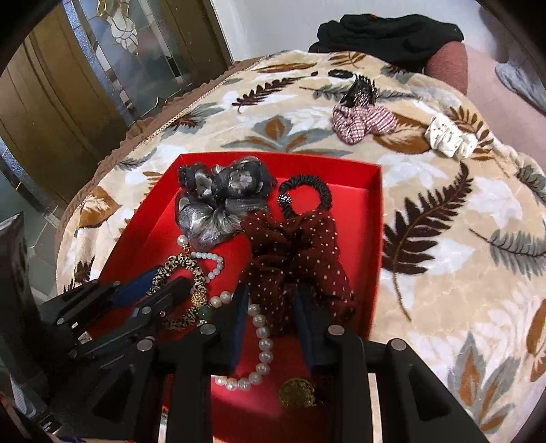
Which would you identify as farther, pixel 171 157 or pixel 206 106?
pixel 206 106

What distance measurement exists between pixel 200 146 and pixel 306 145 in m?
0.166

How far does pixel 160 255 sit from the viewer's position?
7.73 inches

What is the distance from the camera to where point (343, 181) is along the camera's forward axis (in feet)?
0.634

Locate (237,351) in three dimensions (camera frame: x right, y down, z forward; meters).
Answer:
(-0.012, 0.044, 0.070)

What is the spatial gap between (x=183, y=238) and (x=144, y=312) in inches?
3.62

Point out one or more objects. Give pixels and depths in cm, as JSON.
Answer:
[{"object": "dotted scrunchie", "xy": [300, 259], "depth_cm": 12.3}, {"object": "blanket", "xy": [443, 238], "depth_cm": 14.9}]

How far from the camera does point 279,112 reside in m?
0.300

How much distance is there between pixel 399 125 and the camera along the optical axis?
242 millimetres

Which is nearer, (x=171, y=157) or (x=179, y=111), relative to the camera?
(x=171, y=157)

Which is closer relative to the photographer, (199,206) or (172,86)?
(199,206)

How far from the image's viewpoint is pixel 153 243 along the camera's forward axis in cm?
20.7

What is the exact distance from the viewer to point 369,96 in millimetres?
257

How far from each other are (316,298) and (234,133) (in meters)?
0.267

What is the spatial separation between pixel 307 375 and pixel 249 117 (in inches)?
13.95

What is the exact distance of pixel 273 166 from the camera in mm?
206

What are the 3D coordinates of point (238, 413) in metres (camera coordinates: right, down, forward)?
(-0.022, 0.127, 0.108)

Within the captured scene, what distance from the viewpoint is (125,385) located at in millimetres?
42
